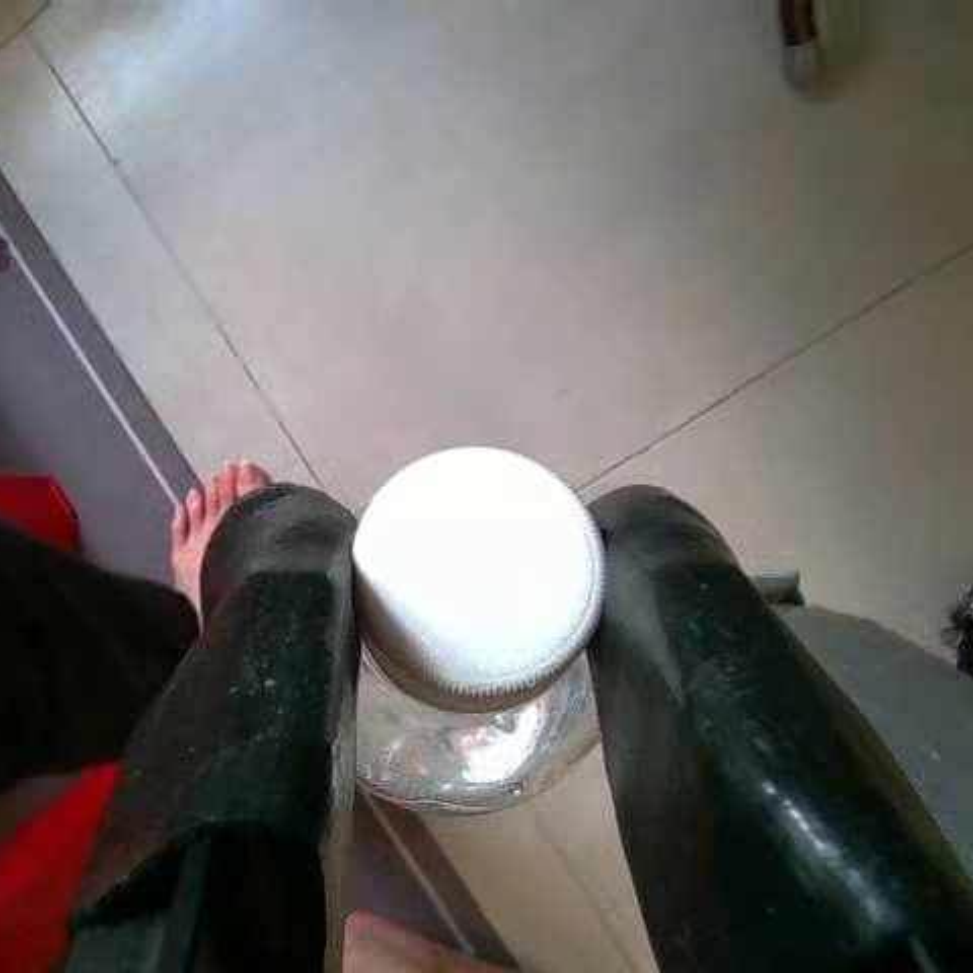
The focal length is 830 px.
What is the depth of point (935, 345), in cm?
60.9
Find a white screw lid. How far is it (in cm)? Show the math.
Location: (475, 548)
Edges: (478, 448), (478, 710)
Size in the image = 710 − 448 = 262 px
Physical size ≈ 2.8 cm
Depth = focal length × physical size / size in the image = 830 × 2.8 / 262 = 8.9 cm
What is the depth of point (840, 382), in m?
0.622
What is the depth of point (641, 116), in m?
0.629
